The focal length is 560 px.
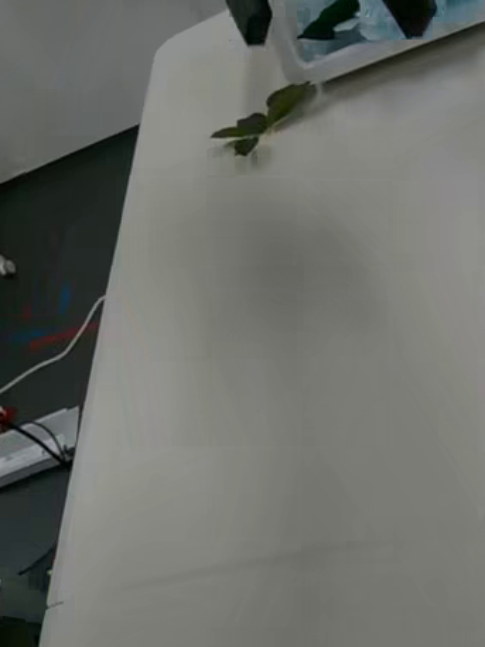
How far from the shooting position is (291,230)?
0.502 meters

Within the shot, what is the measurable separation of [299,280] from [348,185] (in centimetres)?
11.6

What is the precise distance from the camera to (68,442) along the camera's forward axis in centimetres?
145.0

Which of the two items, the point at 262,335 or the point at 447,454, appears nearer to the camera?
the point at 447,454

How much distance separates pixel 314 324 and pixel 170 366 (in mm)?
123

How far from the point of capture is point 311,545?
1.025ft

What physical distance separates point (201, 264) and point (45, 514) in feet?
3.715

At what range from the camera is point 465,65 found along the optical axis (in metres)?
0.552

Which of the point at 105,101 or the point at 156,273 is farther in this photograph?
the point at 105,101

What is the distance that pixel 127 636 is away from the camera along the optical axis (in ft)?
1.061

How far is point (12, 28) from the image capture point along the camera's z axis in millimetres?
2309

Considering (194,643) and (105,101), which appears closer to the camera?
(194,643)

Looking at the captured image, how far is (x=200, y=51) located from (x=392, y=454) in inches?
29.16

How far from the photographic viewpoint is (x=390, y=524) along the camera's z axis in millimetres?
301

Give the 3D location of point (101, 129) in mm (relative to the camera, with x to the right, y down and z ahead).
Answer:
(-647, -890, 2634)

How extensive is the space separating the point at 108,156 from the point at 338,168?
225.6cm

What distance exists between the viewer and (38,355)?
1.856 m

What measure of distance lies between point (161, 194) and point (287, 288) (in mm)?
250

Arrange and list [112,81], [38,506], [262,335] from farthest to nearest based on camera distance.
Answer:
1. [112,81]
2. [38,506]
3. [262,335]

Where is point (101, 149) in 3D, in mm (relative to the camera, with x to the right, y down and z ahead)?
(-657, -812, 2673)

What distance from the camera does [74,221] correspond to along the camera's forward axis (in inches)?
91.84

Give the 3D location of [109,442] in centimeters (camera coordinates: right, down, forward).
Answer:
(-10.3, 9.3, 43.1)

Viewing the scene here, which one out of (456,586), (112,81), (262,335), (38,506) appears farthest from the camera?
(112,81)
